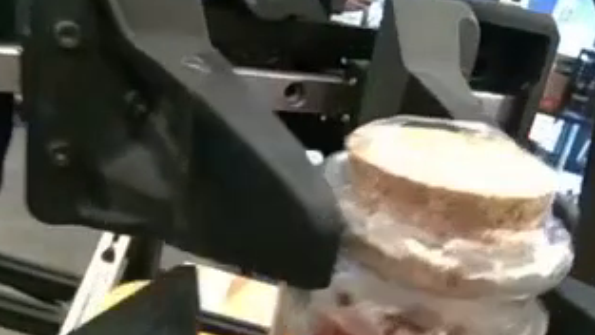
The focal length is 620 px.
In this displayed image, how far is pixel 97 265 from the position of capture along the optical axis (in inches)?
17.35

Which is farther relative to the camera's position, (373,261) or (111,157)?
(111,157)

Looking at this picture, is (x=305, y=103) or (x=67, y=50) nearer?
(x=67, y=50)

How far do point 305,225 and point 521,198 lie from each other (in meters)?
0.03

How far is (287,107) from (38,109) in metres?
0.06

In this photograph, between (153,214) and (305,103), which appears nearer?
(153,214)

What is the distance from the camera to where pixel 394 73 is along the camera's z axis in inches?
5.64

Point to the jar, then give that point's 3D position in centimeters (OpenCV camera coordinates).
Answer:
(422, 328), at (1.6, 2.1, 7.8)

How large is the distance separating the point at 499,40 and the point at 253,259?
0.431 ft

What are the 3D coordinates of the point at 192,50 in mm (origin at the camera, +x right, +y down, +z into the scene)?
(-18, -20, 108)

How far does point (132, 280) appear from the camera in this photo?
44.2cm

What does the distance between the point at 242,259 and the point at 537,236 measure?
1.65 inches

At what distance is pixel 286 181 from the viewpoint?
8.5 centimetres

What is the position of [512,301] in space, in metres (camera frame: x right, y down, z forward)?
(0.028, 0.018, 0.080)

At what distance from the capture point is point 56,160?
12.0 centimetres

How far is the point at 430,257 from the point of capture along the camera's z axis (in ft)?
0.24

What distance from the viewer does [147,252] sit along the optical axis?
45.5 cm

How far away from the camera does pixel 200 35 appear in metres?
0.11
